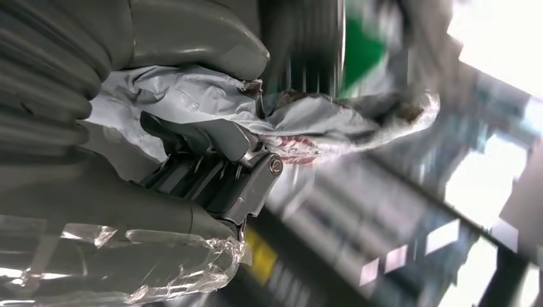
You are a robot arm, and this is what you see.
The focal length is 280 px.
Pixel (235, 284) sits 396mm from the camera.
